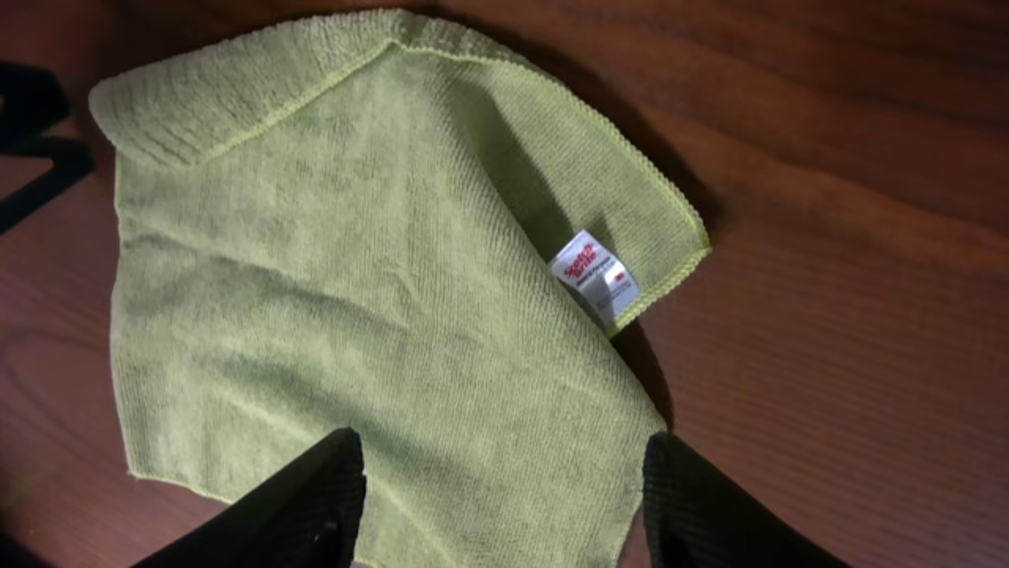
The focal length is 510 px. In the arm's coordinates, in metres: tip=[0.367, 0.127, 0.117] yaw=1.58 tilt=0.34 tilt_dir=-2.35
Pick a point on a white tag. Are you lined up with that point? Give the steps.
White tag: pixel (587, 267)
Where the gripper would land: (572, 314)
Offset right in the image ≈ 0.004 m
Offset up in the image ≈ 0.019 m
Image right, in the arm's axes = (cos(yaw), sin(yaw)) = (cos(1.58), sin(1.58)) = (-0.009, 1.000)
Image up, in the arm's axes = (-sin(yaw), cos(yaw)) = (-1.000, -0.009)
Move = offset right × image right + offset up × image up = 0.004 × (-0.009, 1.000) + 0.019 × (-1.000, -0.009) = (-0.019, 0.004) m
Goal = tip + move = (0.367, 0.127) + (-0.019, 0.004) = (0.348, 0.131) m
Distance to move = √((-0.019)² + 0.004²) = 0.019 m
Lined up (within 0.02 m)? 0.019 < 0.02, so yes
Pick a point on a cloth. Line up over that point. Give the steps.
Cloth: pixel (366, 171)
Where the gripper would land: (572, 314)
Offset right in the image ≈ -0.091 m
Offset up in the image ≈ 0.057 m
Image right, in the arm's axes = (cos(yaw), sin(yaw)) = (cos(1.58), sin(1.58)) = (-0.009, 1.000)
Image up, in the arm's axes = (-sin(yaw), cos(yaw)) = (-1.000, -0.009)
Move = offset right × image right + offset up × image up = -0.091 × (-0.009, 1.000) + 0.057 × (-1.000, -0.009) = (-0.056, -0.092) m
Goal = tip + move = (0.367, 0.127) + (-0.056, -0.092) = (0.311, 0.035) m
Distance to move = √((-0.056)² + (-0.092)²) = 0.108 m
Lined up before moving (within 0.02 m)? 0.108 ≥ 0.02, so no
